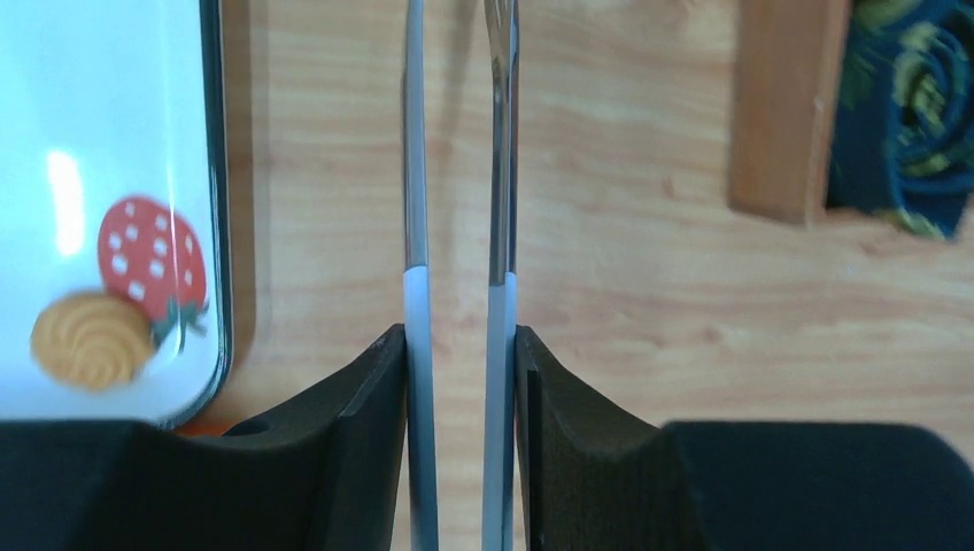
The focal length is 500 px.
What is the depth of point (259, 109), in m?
0.194
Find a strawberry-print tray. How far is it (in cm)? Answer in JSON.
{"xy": [113, 152], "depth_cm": 18.5}
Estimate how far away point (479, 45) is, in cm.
20.1
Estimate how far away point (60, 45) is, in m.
0.174
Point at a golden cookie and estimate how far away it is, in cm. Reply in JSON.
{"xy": [92, 349], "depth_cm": 19.8}
